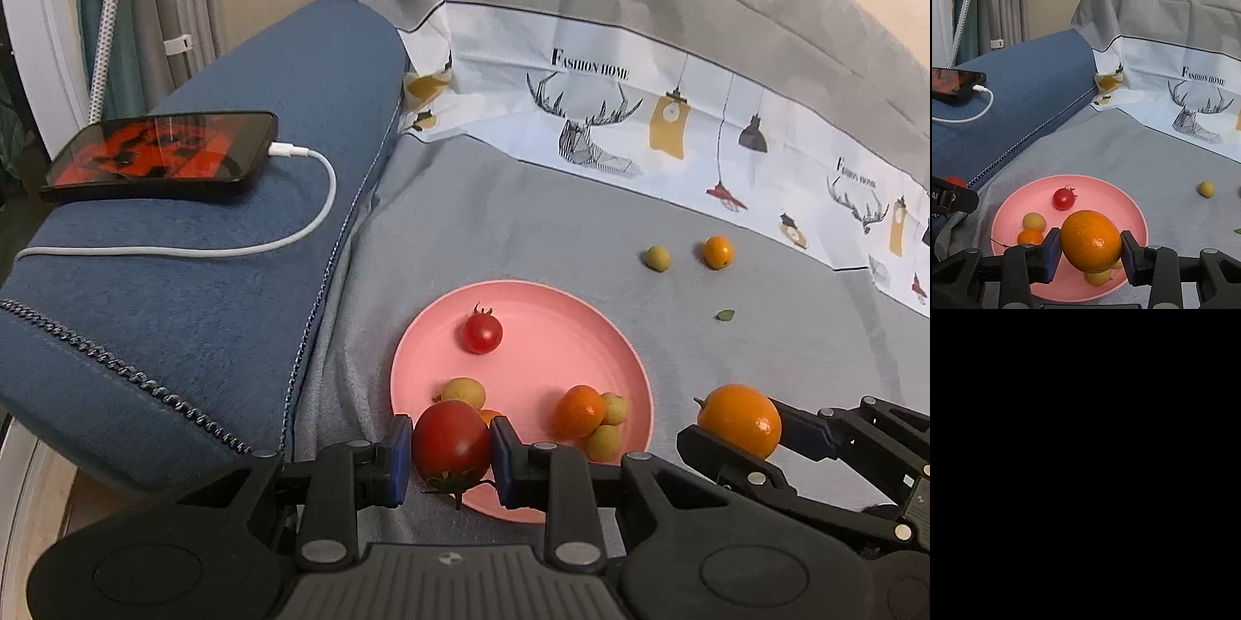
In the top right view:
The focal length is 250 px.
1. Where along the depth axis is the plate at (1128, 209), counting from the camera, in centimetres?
approx. 34.4cm
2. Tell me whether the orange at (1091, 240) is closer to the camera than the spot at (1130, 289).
yes
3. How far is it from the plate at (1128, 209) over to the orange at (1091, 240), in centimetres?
approx. 23.3cm
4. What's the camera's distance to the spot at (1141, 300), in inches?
approx. 10.0in
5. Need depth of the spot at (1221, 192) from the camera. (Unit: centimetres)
approx. 40.0cm
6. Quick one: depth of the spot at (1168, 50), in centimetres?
approx. 60.8cm
